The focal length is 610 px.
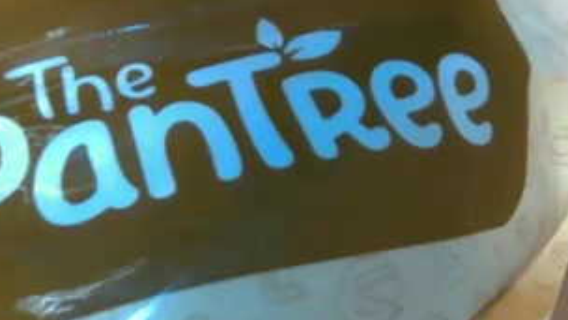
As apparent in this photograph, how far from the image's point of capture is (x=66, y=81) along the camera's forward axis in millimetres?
73

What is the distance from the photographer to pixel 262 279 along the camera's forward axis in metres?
0.062

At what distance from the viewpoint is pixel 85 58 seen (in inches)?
2.90

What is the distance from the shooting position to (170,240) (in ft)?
0.209

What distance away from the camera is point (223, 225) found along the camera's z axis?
6.4 cm

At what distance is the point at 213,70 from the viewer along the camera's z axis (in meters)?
0.072

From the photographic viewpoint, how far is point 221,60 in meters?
0.072

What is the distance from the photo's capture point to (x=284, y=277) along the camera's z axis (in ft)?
0.206
